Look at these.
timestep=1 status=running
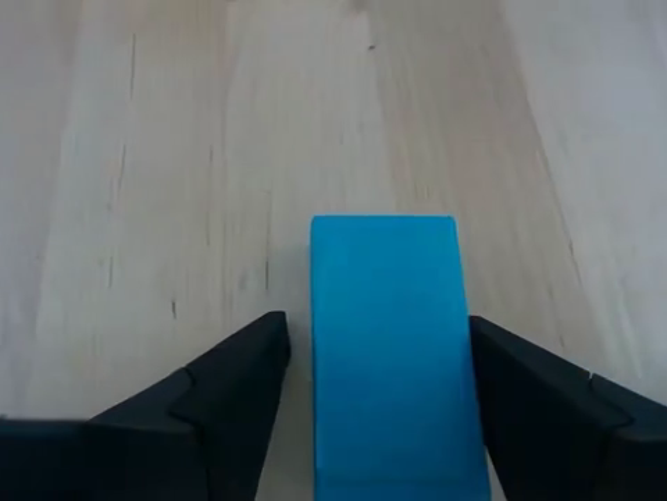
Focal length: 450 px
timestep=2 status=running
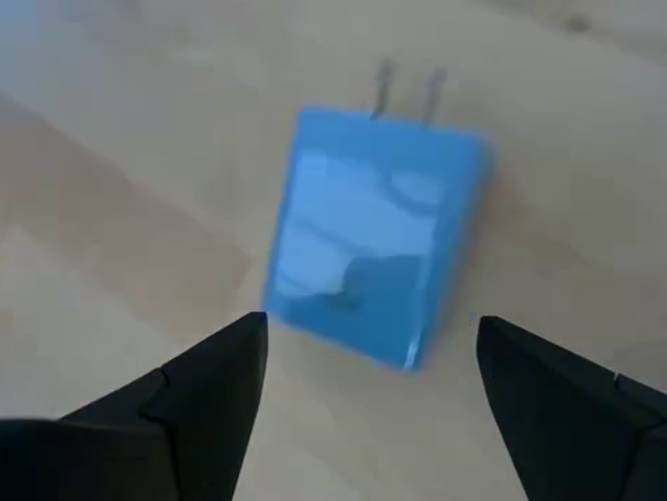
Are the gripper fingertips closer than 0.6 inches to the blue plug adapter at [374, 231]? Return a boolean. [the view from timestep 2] False
